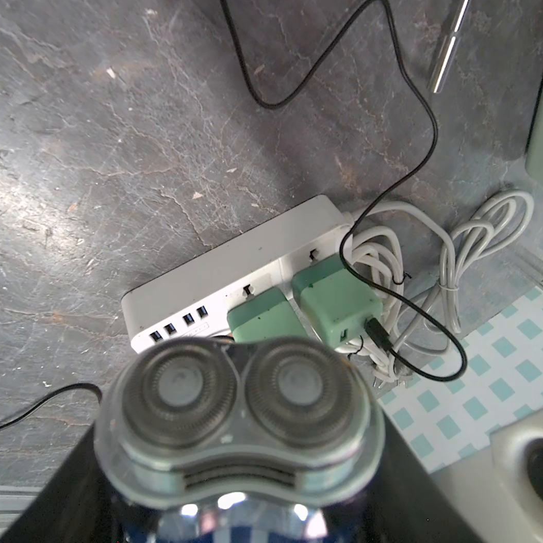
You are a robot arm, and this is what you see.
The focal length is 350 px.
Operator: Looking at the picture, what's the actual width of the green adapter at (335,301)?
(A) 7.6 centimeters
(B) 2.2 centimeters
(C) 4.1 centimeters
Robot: (C) 4.1 centimeters
